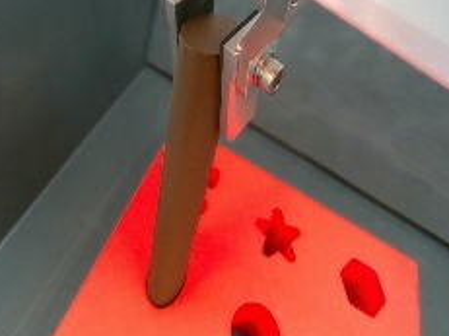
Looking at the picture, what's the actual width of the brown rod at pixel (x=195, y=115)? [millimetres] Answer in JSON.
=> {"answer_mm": 21}
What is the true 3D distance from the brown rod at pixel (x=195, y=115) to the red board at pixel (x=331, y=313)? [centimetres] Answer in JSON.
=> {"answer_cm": 17}
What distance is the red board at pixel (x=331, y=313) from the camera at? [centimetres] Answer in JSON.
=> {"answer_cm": 22}
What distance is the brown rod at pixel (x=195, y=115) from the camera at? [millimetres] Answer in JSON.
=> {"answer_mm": 123}
